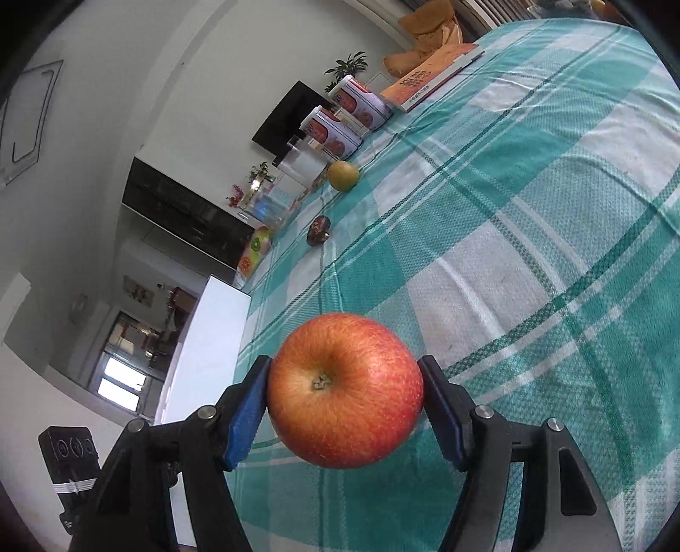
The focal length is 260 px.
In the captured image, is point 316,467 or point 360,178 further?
point 360,178

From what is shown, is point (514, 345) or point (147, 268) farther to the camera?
point (147, 268)

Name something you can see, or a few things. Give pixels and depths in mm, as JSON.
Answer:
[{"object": "red apple", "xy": [345, 390], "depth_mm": 81}, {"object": "orange", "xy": [342, 175], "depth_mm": 355}, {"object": "chestnut", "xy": [319, 229], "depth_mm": 332}]

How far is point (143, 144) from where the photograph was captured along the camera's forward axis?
2.094 m

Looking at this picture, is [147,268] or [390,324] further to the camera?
[147,268]

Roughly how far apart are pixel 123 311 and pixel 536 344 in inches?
232.33

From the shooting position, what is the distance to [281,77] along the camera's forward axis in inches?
78.23

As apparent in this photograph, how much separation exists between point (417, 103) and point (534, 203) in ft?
1.108

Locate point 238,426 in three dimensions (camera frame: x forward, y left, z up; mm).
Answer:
(70, 33, -43)

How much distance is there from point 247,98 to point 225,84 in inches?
13.08

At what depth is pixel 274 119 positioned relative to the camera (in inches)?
90.37

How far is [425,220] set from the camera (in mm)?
204

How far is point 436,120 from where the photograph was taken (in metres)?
0.270

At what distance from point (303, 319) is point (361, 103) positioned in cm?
40.1

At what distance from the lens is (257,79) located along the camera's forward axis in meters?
1.966

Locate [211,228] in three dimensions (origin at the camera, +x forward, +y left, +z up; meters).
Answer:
(3.077, 1.755, 0.845)

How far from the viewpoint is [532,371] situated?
0.299 ft

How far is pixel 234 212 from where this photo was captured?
2.997 metres
